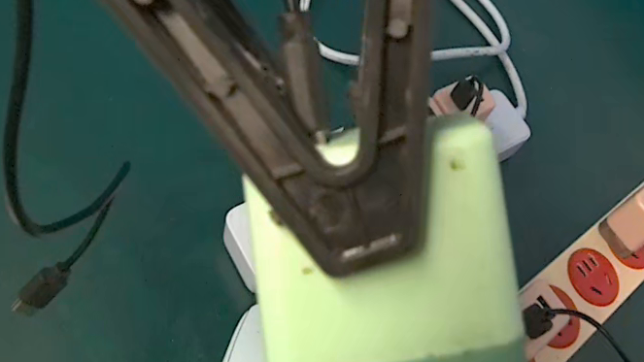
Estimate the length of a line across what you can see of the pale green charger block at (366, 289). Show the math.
Physical size: about 4.4 cm
Endpoints: (259, 307), (515, 266)
Apparent size = sqrt((515 - 259)^2 + (307 - 266)^2) = 259 px
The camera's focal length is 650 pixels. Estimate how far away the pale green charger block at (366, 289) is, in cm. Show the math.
Depth = focal length * physical size / apparent size = 650 * 4.4 / 259 = 11.0 cm
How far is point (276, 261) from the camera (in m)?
0.113
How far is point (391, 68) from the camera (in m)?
0.100
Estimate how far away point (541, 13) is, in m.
0.643
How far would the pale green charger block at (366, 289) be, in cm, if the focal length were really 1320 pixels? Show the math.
Depth = focal length * physical size / apparent size = 1320 * 4.4 / 259 = 22.4 cm
